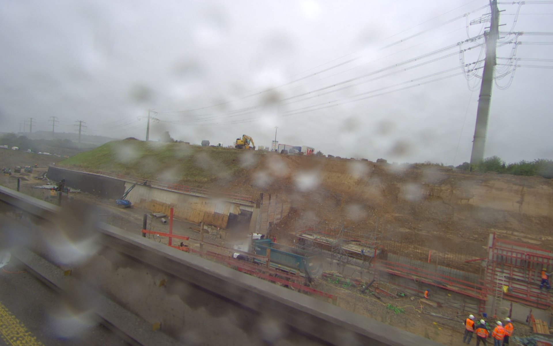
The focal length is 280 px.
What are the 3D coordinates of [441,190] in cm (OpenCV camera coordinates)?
(2972, 174, 5172)

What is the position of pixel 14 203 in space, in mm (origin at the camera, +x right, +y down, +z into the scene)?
(-3512, 291, 3789)

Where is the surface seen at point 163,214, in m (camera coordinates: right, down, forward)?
(-22.50, 6.32, 55.76)

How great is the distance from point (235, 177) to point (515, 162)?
66.1 metres

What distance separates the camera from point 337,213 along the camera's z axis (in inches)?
2005

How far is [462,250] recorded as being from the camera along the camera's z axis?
1520 inches

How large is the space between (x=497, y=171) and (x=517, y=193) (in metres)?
13.0

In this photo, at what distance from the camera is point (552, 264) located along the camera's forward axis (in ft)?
79.2

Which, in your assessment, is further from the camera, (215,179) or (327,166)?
(327,166)

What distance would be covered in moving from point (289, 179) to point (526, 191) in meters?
39.7

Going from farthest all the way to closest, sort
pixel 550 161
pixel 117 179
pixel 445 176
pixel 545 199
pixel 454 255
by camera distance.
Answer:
pixel 117 179 → pixel 550 161 → pixel 445 176 → pixel 545 199 → pixel 454 255

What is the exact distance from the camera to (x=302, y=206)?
176 feet

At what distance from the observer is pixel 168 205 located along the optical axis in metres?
58.5

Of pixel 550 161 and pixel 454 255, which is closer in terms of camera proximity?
pixel 454 255

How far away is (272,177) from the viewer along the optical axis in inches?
2159

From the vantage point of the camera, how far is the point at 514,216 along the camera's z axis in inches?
1710

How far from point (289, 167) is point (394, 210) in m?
22.0

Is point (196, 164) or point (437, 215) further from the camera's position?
point (196, 164)

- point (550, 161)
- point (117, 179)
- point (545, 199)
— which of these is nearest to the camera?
point (545, 199)

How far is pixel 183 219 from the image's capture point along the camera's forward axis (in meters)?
53.1

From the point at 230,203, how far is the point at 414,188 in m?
34.5

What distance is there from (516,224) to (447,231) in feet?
31.5

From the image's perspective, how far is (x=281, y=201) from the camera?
170 ft
